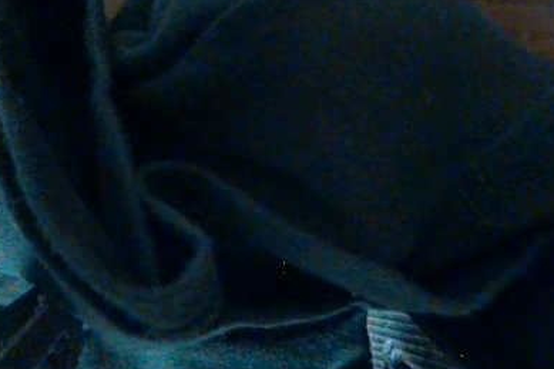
How close are the fingertips to the dark cloth seen at column 285, row 153, distance-wise in centimetres? Round it. Don't use digits.
four centimetres
